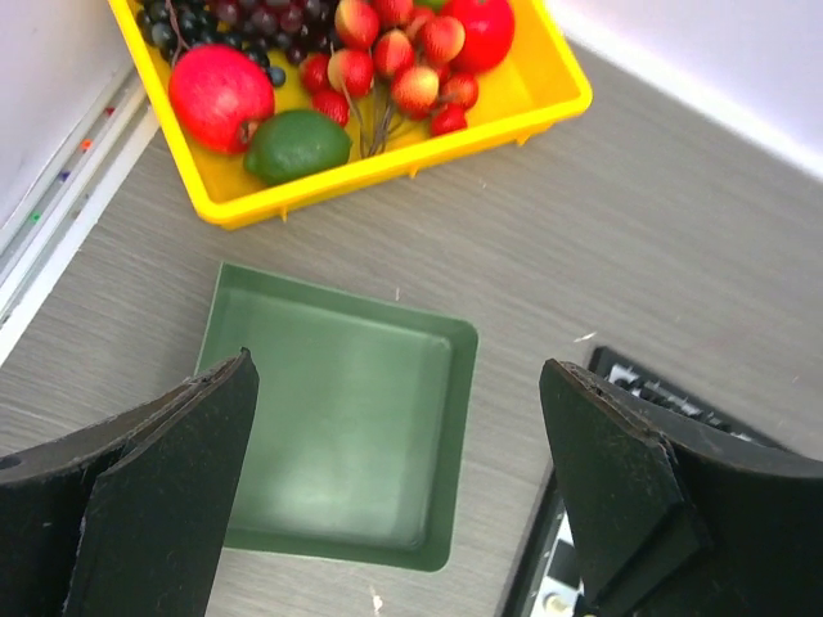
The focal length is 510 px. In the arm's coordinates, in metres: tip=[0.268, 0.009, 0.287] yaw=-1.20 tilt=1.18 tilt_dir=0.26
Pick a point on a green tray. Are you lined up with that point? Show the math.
Green tray: pixel (350, 474)
Going straight down, the gripper lands at: (316, 428)
Error right in the picture ≈ 0.028 m
Error up in the picture ≈ -0.036 m
Picture right, in the arm's axes = (cos(yaw), sin(yaw)) = (cos(-1.20), sin(-1.20)) = (0.362, -0.932)
Picture up, in the arm's axes = (-sin(yaw), cos(yaw)) = (0.932, 0.362)
Move = error right × picture right + error up × picture up = 0.028 × (0.362, -0.932) + (-0.036) × (0.932, 0.362) = (-0.023, -0.039) m
Target = tip + move = (0.268, 0.009) + (-0.023, -0.039) = (0.245, -0.030) m
Distance to move = √((-0.023)² + (-0.039)²) = 0.045 m
Lined up (within 0.02 m)? 0.045 ≥ 0.02, so no
